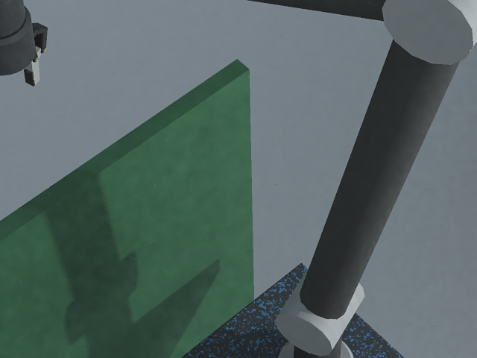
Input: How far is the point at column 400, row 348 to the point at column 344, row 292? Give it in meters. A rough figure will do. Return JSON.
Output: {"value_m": 1.0}
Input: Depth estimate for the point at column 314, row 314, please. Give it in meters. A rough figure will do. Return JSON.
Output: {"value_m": 1.2}
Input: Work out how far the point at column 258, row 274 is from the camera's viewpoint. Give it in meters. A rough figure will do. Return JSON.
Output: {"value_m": 2.3}
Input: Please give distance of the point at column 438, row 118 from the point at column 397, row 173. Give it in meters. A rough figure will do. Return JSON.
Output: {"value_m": 1.5}
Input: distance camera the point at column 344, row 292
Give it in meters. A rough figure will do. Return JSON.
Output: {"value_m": 1.2}
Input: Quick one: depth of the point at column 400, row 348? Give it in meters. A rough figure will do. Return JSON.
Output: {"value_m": 2.2}
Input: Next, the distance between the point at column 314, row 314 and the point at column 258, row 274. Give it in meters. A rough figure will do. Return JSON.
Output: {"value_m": 1.1}
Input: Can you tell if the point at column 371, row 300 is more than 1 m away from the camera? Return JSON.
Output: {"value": true}
